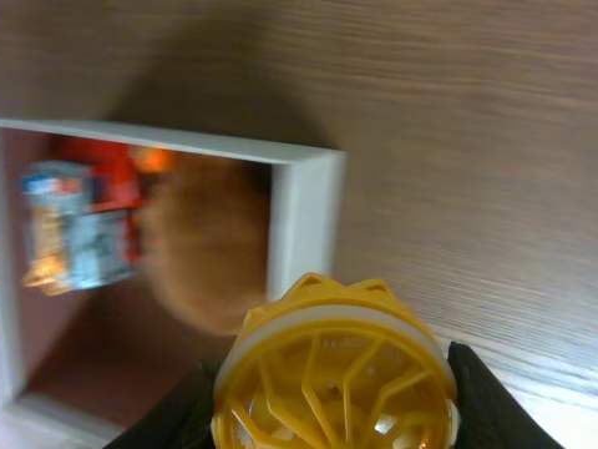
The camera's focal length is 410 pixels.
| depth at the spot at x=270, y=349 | 7 cm |
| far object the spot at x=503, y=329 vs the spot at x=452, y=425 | the spot at x=503, y=329 |
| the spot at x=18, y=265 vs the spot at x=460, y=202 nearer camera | the spot at x=460, y=202 |
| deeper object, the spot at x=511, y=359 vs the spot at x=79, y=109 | the spot at x=79, y=109 |
